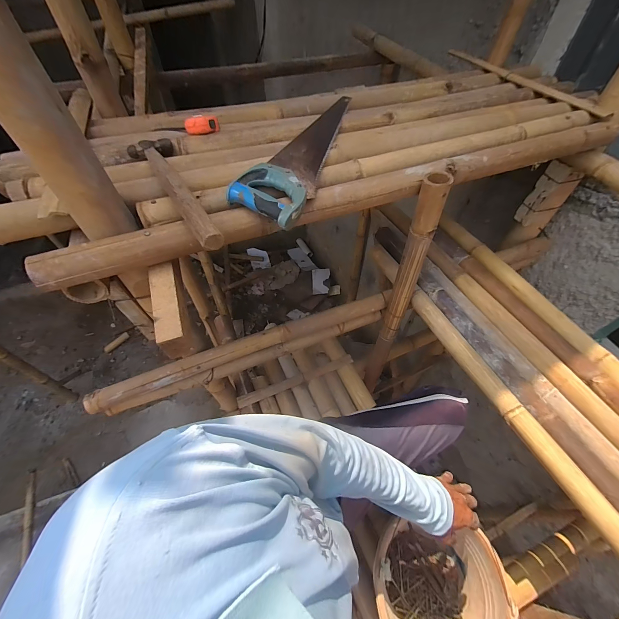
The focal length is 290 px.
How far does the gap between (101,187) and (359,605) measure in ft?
3.54

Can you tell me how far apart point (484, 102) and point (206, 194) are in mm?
803

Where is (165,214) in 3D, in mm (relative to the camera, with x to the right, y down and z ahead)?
(-245, -163, 490)

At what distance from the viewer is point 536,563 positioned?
2.568ft

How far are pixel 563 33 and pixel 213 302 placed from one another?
2157mm

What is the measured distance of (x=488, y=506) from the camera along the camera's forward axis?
5.938ft

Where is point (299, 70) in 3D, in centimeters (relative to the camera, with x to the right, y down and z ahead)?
(-4.7, -112.2, 134.3)

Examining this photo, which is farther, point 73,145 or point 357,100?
point 357,100

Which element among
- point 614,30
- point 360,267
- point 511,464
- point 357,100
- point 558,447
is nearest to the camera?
point 558,447

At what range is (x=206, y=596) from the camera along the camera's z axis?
14.7 centimetres

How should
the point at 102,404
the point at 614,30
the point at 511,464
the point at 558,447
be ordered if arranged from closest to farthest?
the point at 558,447, the point at 102,404, the point at 614,30, the point at 511,464

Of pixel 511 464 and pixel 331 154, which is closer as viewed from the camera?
pixel 331 154

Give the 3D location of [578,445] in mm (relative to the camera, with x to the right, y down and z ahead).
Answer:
(514, 260, 548)

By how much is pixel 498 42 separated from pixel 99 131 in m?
1.17

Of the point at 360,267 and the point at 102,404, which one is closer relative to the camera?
the point at 102,404

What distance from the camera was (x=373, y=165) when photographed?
22.48 inches

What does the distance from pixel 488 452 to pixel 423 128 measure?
1963 mm

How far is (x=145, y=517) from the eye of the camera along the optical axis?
146 mm

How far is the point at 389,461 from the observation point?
0.46 metres

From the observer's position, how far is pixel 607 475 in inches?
20.44

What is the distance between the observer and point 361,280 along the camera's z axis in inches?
107.93

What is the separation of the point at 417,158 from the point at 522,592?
1.09m

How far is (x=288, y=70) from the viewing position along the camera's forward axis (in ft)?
4.41
